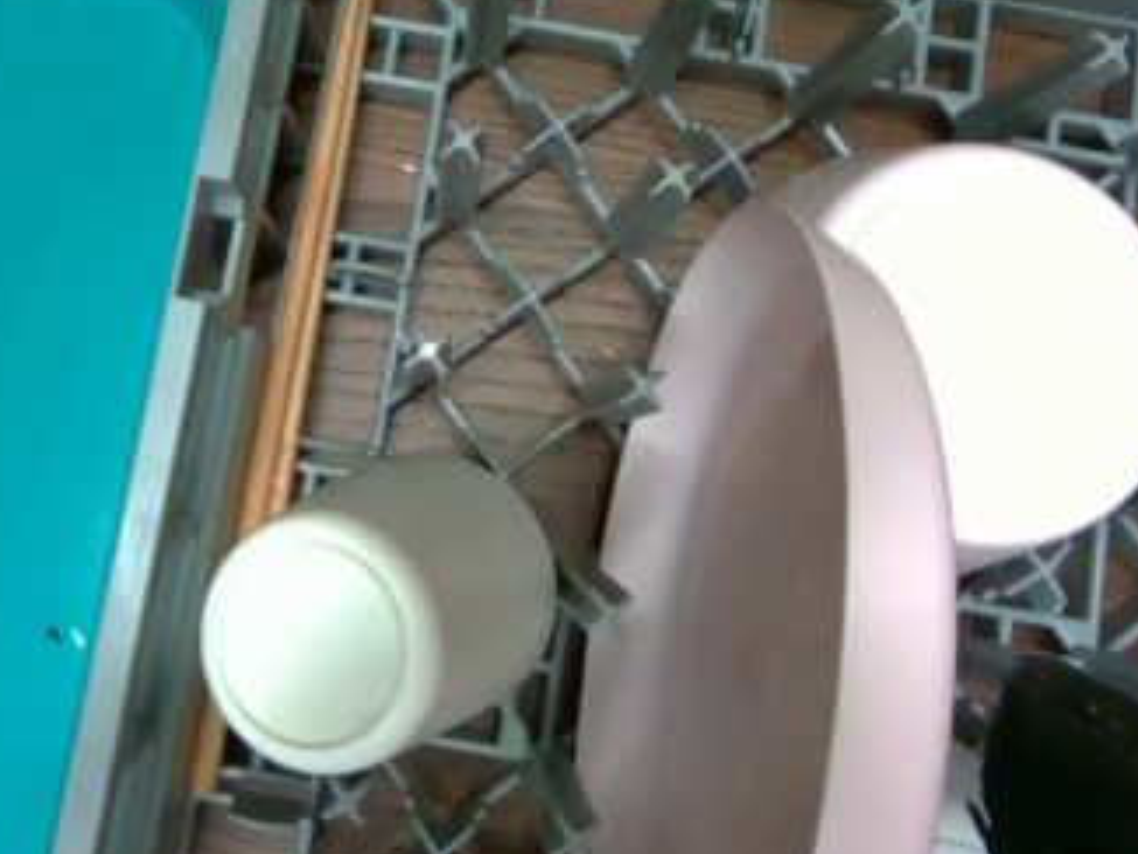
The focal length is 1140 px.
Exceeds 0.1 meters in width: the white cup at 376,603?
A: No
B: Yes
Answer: A
